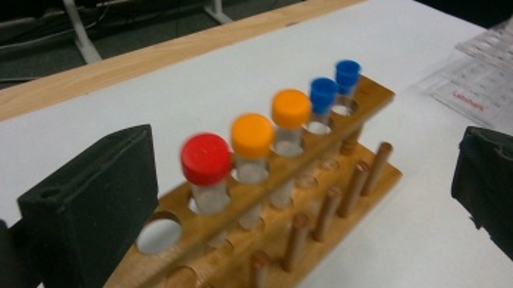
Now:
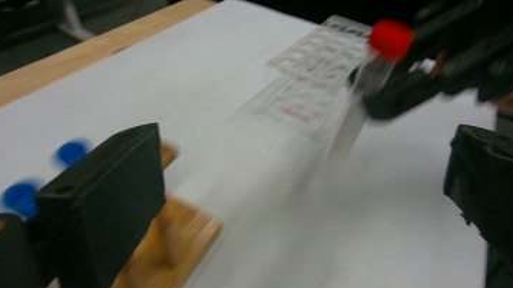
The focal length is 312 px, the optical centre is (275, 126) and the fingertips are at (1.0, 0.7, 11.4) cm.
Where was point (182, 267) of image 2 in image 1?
[370, 198]
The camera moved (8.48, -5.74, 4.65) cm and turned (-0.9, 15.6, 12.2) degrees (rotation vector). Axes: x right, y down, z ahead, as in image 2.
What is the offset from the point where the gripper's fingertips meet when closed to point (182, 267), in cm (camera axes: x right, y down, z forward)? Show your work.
Match in image 1: (370, 198)
Lens distortion: small
With the camera's turn undone = (370, 198) rotated by (0.9, -15.6, -12.2) degrees = (294, 178)
Disparity in x = 294 - 182 = 112 px
Pixels from centre = 294 - 275 = 19 px
Depth = (focal length · move right - pixels from centre · move ahead) / disparity = (312 · 8.48 - 19 · 4.65) / 112 = (2645.76 - 88.35) / 112 = 2557.41 / 112 = 22.8 cm
Right of the camera = (x - centre x) · depth / focal length = (182 - 275) · 22.8 / 312 = -6.8 cm
Down from the camera = (y - centre y) · depth / focal length = (267 - 126) · 22.8 / 312 = 10.3 cm
From the fingertips = (right, down, depth) - fingertips = (-6.8, 10.3, 22.8) - (1.0, 0.7, 11.4) = (-7.8, 9.6, 11.4) cm
Would closing now pinch that exact spot? no
